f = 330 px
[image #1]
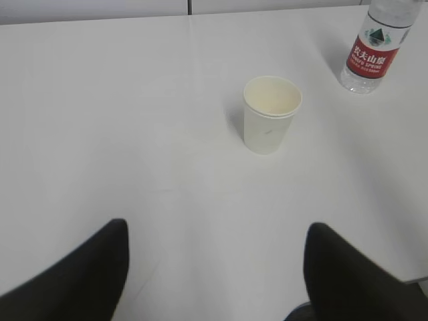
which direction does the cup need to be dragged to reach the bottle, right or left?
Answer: Right
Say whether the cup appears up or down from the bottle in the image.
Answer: Down
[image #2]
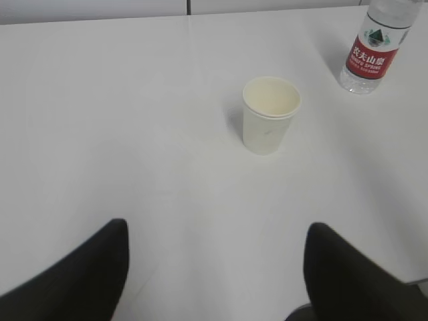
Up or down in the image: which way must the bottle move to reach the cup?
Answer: Down
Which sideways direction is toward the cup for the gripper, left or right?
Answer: Right
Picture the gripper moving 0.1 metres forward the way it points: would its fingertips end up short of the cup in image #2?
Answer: Yes
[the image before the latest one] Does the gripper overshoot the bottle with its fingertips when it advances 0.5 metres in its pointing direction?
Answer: Yes
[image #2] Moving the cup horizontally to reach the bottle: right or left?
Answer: Right
